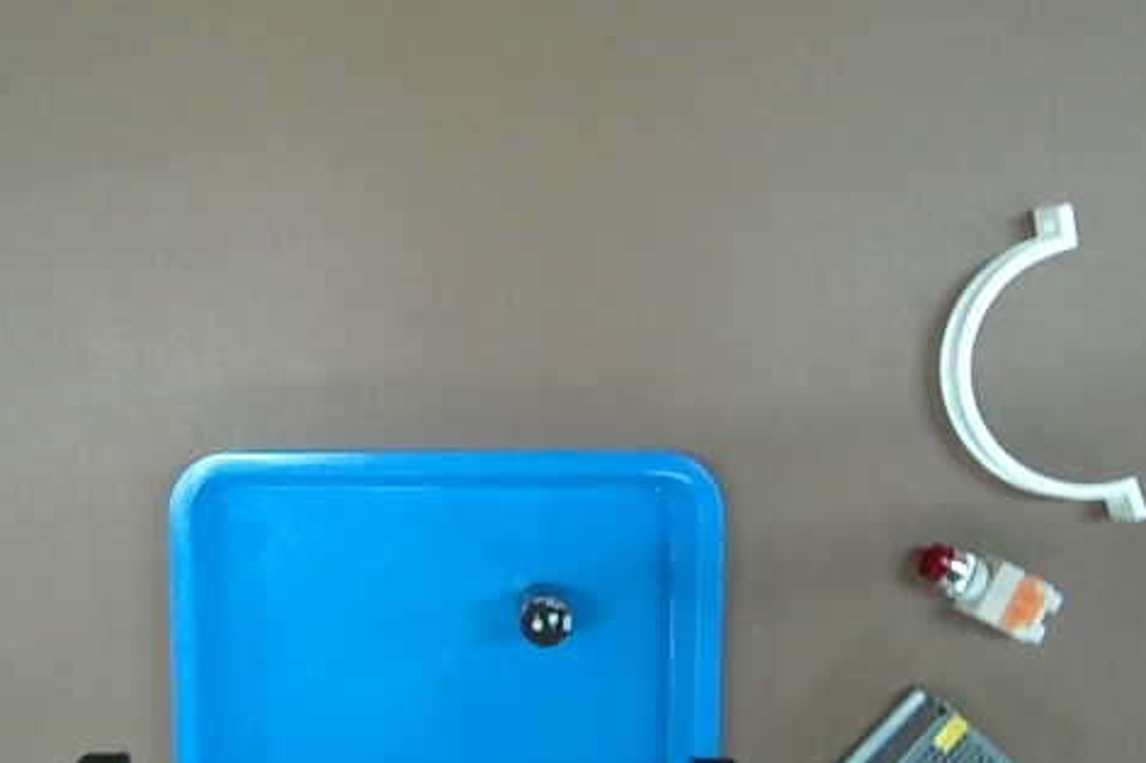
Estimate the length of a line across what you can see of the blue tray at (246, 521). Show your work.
True size: about 33.5 cm
Edge pixels: (171, 667), (719, 667)
Size in the image = 719 - 171 = 548 px
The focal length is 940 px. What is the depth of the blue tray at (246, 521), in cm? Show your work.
Distance = focal length * true size / size in the image = 940 * 33.5 / 548 = 57.5 cm
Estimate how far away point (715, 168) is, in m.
0.582
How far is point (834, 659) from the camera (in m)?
0.596
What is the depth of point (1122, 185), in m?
0.580
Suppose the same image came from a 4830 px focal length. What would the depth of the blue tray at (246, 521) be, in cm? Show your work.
Distance = focal length * true size / size in the image = 4830 * 33.5 / 548 = 295.3 cm
